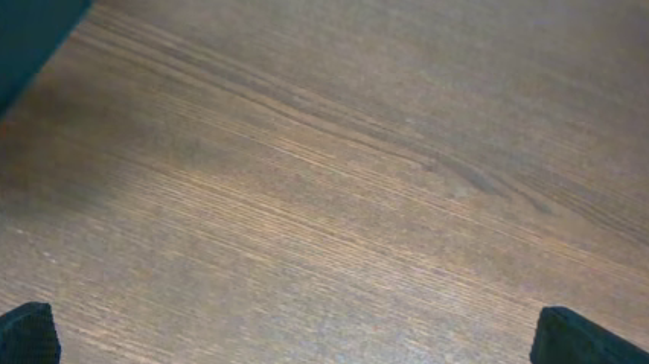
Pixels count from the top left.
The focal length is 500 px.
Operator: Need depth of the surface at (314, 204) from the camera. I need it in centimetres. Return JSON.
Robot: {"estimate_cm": 33.4}
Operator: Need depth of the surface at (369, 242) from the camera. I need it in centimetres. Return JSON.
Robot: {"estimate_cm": 33.4}
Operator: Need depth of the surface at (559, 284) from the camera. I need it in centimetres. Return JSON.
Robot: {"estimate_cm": 36.3}
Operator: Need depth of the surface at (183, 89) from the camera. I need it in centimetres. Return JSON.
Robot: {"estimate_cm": 33.8}
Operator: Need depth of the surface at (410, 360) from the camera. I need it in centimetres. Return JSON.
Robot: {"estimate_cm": 31.3}
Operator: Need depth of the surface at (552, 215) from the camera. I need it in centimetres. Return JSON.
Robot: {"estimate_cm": 38.5}
